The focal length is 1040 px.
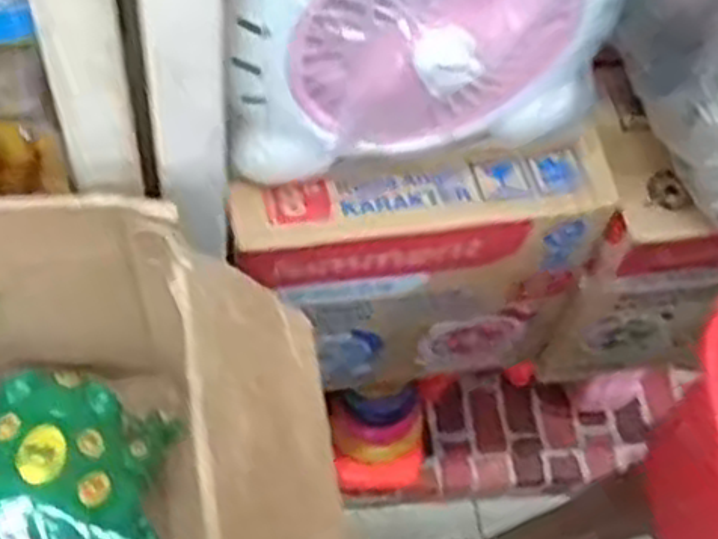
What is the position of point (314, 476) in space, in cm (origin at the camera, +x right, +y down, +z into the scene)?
(-2.6, 11.8, 59.3)

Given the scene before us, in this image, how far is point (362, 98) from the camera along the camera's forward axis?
643 mm

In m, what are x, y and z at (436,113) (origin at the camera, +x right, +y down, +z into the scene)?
(0.051, -0.103, 0.696)

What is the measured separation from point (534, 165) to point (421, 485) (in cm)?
71.3

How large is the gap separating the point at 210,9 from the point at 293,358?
0.220 metres

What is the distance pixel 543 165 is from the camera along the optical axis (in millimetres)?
760

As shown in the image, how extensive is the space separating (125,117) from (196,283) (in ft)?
0.339

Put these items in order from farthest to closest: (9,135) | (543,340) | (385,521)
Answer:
(385,521) > (543,340) > (9,135)

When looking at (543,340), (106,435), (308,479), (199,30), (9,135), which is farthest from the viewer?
(543,340)

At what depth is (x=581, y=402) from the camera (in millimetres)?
1393

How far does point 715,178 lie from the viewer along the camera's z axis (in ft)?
2.244

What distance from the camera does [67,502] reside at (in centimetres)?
61.8

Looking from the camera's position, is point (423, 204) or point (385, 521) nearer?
point (423, 204)

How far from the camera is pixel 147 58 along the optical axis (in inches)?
20.39

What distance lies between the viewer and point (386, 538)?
1.427m

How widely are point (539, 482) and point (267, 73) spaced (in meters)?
0.920

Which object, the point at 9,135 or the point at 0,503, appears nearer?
the point at 0,503

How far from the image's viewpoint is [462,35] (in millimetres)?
606

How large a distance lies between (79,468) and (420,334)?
0.327 meters

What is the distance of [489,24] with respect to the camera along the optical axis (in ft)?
1.993

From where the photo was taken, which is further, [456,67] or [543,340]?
[543,340]

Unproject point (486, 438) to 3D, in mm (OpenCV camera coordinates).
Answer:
(165, 222, 1383)

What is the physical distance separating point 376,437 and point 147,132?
2.425 ft
